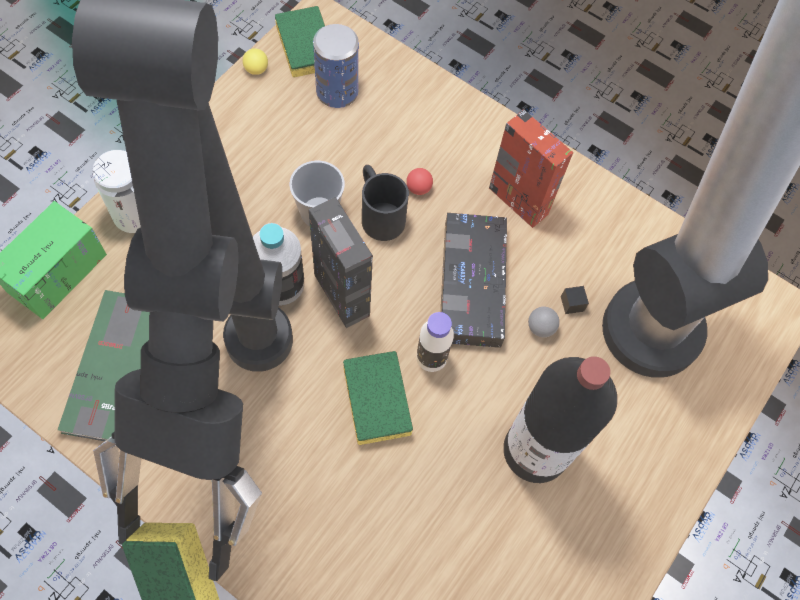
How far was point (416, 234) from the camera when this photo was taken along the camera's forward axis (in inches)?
50.64

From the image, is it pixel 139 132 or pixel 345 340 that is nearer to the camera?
pixel 139 132

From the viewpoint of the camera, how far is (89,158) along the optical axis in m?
2.319

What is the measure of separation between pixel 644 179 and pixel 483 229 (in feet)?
4.157

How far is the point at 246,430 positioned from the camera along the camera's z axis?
1.153 meters

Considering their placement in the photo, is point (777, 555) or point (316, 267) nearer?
point (316, 267)

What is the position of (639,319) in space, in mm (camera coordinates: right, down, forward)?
(318, 26, 1169)

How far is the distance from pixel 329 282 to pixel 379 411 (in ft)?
0.604

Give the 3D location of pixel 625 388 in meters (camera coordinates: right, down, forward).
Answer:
(0.309, 0.121, 1.204)

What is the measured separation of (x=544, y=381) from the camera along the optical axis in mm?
944

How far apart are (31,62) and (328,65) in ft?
4.966

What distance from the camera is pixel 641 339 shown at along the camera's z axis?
3.905ft

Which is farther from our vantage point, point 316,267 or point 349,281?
point 316,267

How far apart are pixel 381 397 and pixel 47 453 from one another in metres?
1.165

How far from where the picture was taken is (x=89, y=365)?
1.162 m

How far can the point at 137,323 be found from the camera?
119.0 centimetres

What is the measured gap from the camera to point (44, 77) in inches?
95.23
